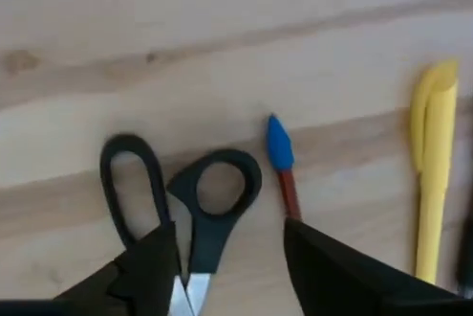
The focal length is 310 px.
From the look of it, the small dark-handled scissors are 16 cm from the camera.
Distance from the claw tips to the pen at pixel [435, 101] is estimated at 14 cm.
